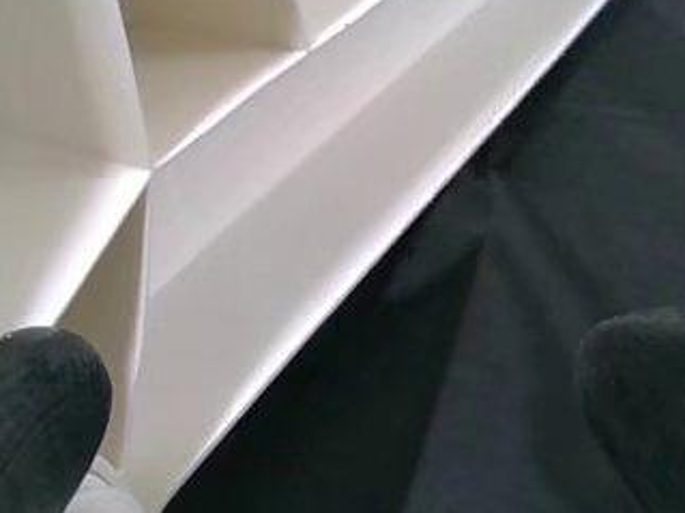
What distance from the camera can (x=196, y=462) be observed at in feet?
0.484

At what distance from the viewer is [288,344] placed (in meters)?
0.170

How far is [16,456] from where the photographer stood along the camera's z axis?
0.073 m

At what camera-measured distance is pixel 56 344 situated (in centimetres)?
8.8

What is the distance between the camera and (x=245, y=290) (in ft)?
0.595

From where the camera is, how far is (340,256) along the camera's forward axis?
190 millimetres

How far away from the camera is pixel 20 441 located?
0.074 meters

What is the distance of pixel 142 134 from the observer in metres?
0.114

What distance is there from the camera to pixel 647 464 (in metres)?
0.090
